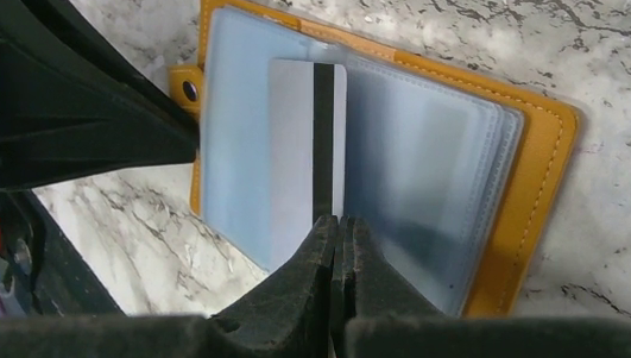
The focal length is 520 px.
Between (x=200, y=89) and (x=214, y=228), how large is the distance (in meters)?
0.060

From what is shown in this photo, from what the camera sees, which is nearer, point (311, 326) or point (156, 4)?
point (311, 326)

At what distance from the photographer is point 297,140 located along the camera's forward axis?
0.168 m

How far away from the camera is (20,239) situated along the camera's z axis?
17.07 inches

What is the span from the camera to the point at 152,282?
1.007 feet

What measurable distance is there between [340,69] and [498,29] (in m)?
0.046

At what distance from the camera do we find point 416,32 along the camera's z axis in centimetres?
15.4

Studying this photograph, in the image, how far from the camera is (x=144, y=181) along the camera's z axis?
0.291 m

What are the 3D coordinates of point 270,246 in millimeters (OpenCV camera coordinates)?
(-16, 26, 199)

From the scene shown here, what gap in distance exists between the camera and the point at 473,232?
0.141 metres

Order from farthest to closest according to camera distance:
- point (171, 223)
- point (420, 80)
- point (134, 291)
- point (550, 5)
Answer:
point (134, 291) → point (171, 223) → point (420, 80) → point (550, 5)

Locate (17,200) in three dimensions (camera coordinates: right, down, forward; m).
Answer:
(-0.235, 0.017, 0.432)

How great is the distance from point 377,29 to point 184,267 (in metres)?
0.171

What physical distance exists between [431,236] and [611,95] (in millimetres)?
61

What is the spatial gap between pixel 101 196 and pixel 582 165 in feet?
0.951

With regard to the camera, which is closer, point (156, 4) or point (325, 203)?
point (325, 203)

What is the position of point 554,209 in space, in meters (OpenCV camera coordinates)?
(0.065, 0.008, 0.134)

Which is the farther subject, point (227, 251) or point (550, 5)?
point (227, 251)

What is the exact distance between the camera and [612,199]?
12.3 centimetres

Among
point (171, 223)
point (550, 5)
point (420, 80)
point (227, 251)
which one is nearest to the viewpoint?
point (550, 5)

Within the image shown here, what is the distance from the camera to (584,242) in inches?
5.10

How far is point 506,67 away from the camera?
13.6 cm
